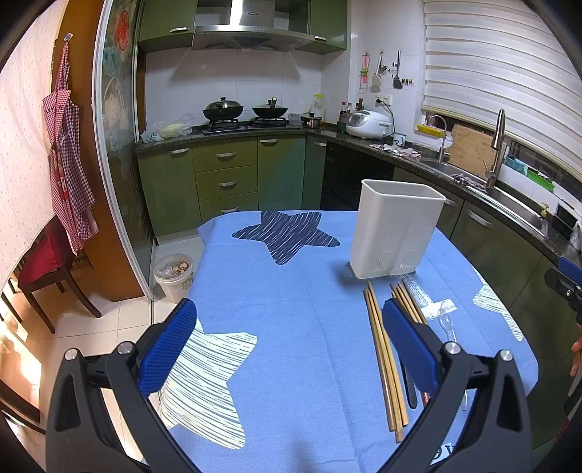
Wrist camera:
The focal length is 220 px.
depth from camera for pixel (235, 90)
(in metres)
1.670 m
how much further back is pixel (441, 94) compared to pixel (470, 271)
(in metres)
0.662 m
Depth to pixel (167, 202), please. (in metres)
1.451 m
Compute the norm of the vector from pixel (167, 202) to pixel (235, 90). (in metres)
1.180 m
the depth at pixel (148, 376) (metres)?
0.057 m
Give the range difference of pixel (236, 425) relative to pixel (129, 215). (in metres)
-0.856 m
